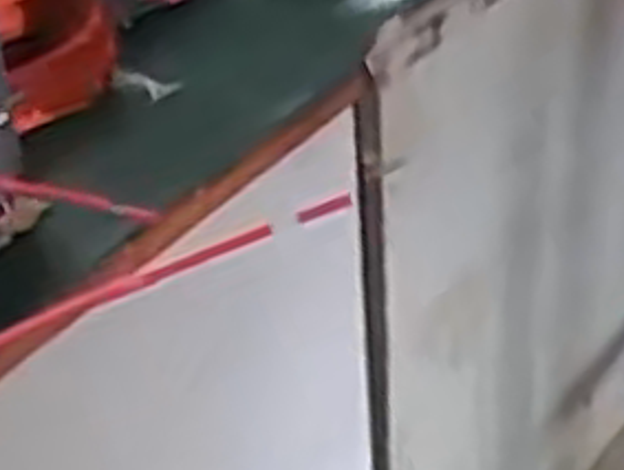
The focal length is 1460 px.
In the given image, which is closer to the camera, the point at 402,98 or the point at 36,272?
the point at 36,272

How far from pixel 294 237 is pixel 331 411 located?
223 millimetres

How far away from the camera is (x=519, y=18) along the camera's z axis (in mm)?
1286

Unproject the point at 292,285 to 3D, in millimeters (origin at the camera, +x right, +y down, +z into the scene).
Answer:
(-15, 38, 1100)

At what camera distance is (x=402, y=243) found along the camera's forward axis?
124.3cm

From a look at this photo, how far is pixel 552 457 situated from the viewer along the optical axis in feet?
5.649

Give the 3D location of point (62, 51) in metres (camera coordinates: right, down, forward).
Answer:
(-0.176, -0.130, 1.029)

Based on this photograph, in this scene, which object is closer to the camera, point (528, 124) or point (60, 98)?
point (60, 98)

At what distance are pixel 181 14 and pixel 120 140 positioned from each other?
184mm

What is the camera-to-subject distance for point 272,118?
1.052m

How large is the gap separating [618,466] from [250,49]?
920 mm

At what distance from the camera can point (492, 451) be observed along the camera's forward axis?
1.584 meters

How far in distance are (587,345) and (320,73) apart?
759 millimetres

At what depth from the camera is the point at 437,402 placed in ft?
4.644

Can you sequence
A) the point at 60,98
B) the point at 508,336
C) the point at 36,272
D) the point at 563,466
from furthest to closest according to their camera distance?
the point at 563,466, the point at 508,336, the point at 60,98, the point at 36,272

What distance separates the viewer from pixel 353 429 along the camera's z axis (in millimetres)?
1276

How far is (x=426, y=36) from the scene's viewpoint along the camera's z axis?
1135 millimetres

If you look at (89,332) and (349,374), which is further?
(349,374)

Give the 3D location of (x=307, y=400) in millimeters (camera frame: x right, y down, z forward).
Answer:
(-4, 135, 1194)

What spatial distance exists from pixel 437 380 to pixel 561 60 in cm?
32.6

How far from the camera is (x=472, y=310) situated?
1.427 metres

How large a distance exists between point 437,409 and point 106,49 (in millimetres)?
538

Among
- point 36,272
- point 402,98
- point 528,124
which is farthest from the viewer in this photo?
point 528,124
